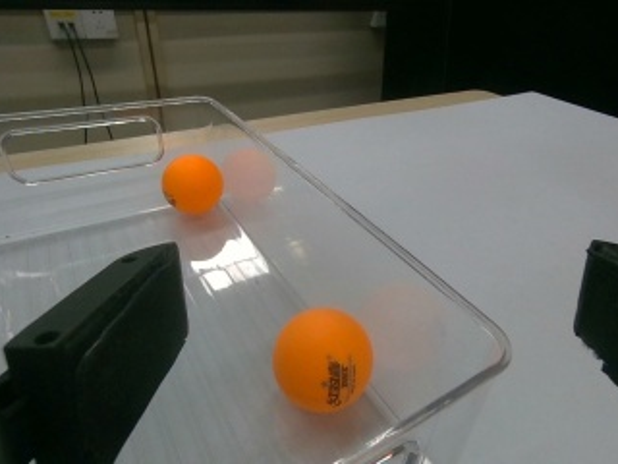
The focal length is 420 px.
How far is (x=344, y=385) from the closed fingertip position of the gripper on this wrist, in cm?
6.2

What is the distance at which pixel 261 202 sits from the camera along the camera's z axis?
0.249 m

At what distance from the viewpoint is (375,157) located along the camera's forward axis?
0.408 m

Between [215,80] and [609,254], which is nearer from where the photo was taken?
[609,254]

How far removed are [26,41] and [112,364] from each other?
1.460 metres

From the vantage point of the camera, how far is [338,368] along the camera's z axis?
0.491 ft

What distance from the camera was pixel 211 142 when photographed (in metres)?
0.300

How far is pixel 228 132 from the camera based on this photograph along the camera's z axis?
0.868ft

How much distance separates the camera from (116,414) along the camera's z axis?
7.0 centimetres

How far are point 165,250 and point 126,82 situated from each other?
147.9 cm

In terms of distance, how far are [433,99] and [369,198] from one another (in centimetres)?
39.9

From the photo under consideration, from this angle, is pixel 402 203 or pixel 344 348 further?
pixel 402 203

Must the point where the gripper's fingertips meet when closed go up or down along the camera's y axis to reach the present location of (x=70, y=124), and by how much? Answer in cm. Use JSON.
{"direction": "up", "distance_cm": 7.1}

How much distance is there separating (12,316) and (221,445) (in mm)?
136

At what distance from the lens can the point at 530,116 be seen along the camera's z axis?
21.19 inches

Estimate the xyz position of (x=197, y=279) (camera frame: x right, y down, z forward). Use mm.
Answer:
(-64, 28, 250)

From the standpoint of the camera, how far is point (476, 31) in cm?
131.8

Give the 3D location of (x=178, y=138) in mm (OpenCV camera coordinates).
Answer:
(-88, -64, 293)

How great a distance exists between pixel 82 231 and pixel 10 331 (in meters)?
0.087

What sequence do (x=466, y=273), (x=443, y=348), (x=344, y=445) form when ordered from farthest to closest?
1. (x=466, y=273)
2. (x=344, y=445)
3. (x=443, y=348)

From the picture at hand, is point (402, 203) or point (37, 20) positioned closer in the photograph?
point (402, 203)

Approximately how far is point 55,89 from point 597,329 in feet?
4.981

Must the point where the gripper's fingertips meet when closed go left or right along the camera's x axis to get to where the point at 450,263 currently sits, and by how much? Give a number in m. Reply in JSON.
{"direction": "right", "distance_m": 0.076}

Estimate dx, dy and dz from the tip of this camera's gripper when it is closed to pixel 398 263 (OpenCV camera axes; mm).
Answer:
(14, 4, 32)

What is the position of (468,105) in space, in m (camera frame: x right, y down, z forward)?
(0.222, -0.176, 0.568)

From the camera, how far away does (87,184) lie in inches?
11.24

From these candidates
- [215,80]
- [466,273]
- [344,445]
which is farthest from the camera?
[215,80]
